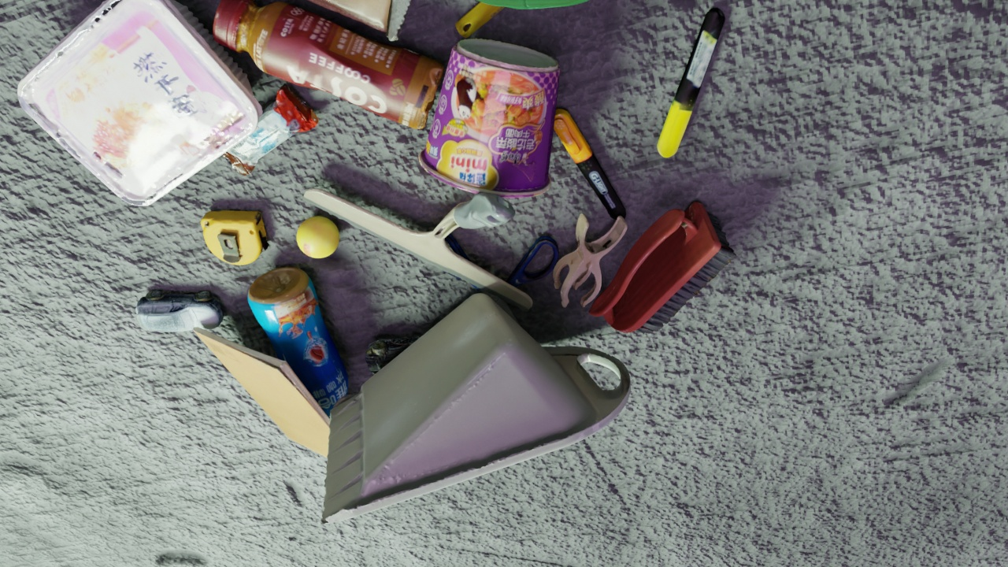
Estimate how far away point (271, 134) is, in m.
0.626
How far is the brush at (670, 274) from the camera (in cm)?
67.5
